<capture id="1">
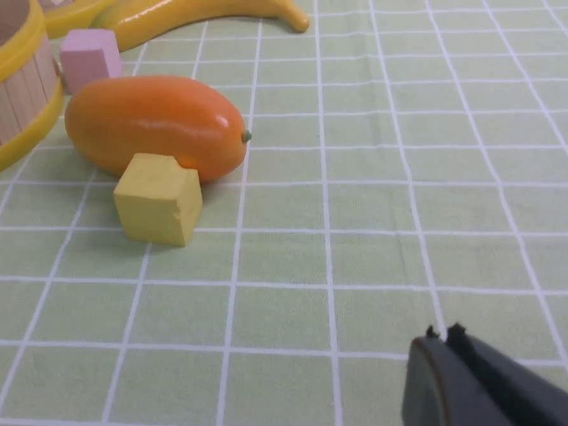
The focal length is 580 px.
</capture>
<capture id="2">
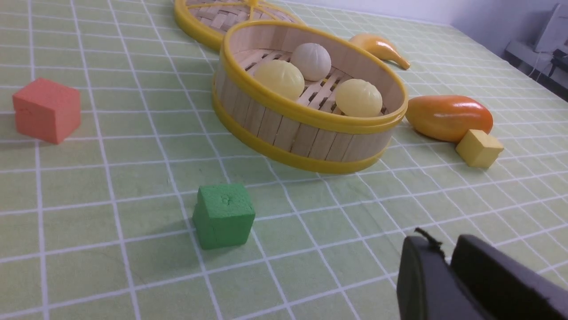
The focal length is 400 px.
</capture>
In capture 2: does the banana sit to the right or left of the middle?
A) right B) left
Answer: A
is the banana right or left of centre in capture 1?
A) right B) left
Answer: B
